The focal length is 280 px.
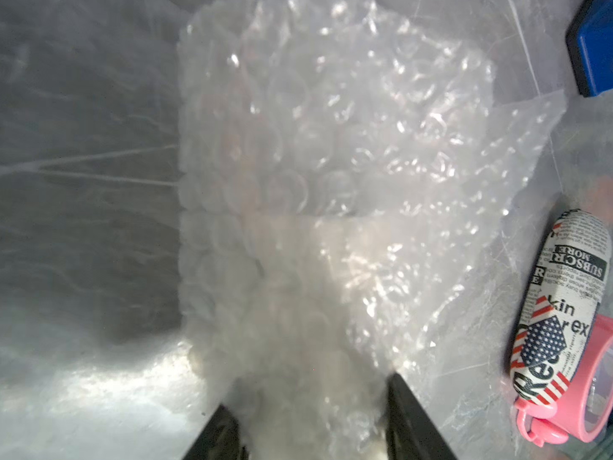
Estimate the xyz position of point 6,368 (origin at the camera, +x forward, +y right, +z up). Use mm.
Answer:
(91, -90, -39)

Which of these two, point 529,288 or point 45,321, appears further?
point 529,288

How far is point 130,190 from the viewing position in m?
0.096

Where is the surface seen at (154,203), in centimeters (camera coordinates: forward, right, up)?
(9.9, -5.1, 0.8)

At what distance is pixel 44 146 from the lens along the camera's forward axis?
0.281 ft

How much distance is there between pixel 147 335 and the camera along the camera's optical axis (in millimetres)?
106

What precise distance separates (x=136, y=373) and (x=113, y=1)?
11.3 centimetres

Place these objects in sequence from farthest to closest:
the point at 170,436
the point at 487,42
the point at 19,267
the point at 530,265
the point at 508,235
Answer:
the point at 530,265 → the point at 508,235 → the point at 487,42 → the point at 170,436 → the point at 19,267

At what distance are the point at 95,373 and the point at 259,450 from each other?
0.211ft

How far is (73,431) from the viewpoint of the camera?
101mm

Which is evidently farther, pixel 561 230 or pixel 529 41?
pixel 561 230

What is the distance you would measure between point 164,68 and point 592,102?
0.996 ft

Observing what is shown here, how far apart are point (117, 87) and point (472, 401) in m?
0.272

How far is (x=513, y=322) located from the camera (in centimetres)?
21.8

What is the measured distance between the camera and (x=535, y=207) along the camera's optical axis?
20.7cm

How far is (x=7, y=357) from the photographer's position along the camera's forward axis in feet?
0.297

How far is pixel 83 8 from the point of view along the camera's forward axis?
0.275 ft
